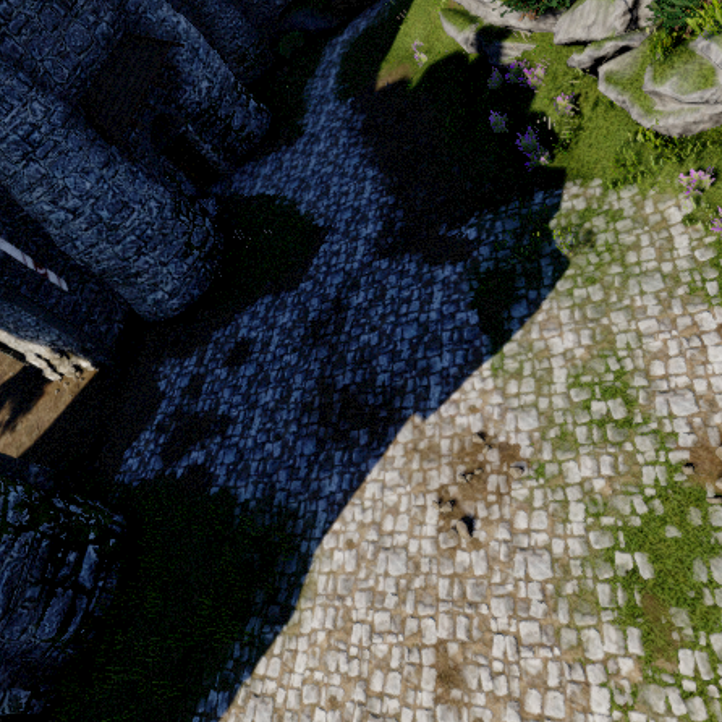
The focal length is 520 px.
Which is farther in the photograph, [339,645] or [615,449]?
[339,645]

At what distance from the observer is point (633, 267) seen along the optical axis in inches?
440

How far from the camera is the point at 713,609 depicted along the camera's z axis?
804 cm

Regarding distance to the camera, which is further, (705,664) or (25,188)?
(25,188)

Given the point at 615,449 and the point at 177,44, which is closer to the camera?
the point at 615,449

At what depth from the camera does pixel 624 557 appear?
350 inches

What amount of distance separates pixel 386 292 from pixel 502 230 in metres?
3.58

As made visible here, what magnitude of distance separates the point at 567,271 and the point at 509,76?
309 inches

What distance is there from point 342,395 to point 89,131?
1207cm

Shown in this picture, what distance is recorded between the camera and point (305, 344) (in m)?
15.5

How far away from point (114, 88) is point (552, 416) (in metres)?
17.7

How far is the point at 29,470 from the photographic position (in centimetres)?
1690

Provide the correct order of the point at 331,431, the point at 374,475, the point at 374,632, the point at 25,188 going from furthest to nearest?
the point at 25,188, the point at 331,431, the point at 374,475, the point at 374,632

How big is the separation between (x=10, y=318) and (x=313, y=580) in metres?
15.0

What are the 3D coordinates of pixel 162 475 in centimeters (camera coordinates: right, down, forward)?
(-593, 334, 1574)

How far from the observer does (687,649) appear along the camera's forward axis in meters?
7.98

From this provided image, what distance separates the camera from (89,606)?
14.0 metres

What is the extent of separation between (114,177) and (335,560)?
44.7 feet

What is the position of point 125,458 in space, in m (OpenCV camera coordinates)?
(-7.61, 3.10, 17.00)

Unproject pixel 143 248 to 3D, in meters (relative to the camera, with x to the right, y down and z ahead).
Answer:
(-7.53, -3.94, 17.69)

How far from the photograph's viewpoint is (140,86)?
59.0 feet

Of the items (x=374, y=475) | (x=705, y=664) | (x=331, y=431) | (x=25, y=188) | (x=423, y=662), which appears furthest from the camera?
(x=25, y=188)

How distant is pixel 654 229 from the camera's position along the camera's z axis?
11357 millimetres
